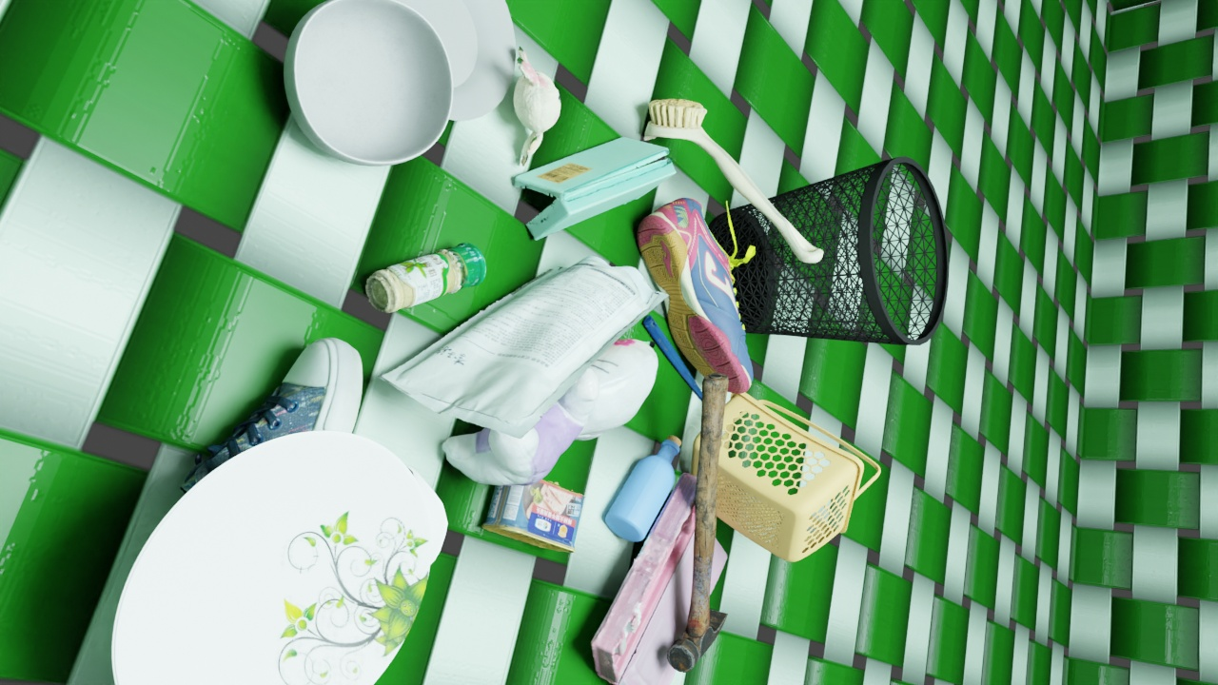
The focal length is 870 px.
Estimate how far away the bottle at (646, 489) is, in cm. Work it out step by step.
Edges: (675, 436), (619, 537)
Physical size: about 13.0 cm
Size in pixels = sqrt((675 - 619)^2 + (537 - 436)^2) = 115 px
Distance from the camera = focal length * physical size / size in pixels = 870 * 13.0 / 115 = 98.3 cm
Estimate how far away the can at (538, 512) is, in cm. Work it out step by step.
Edges: (490, 498), (578, 525)
Physical size: about 9.0 cm
Size in pixels = sqrt((578 - 490)^2 + (525 - 498)^2) = 92 px
Distance from the camera = focal length * physical size / size in pixels = 870 * 9.0 / 92 = 85.1 cm
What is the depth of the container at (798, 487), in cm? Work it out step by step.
Edges: (726, 402), (868, 489)
Physical size: about 19.9 cm
Size in pixels = sqrt((868 - 726)^2 + (489 - 402)^2) = 167 px
Distance from the camera = focal length * physical size / size in pixels = 870 * 19.9 / 167 = 103.7 cm
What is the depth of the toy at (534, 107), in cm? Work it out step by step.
Edges: (516, 48), (528, 164)
Physical size: about 11.5 cm
Size in pixels = sqrt((528 - 516)^2 + (164 - 48)^2) = 117 px
Distance from the camera = focal length * physical size / size in pixels = 870 * 11.5 / 117 = 85.5 cm
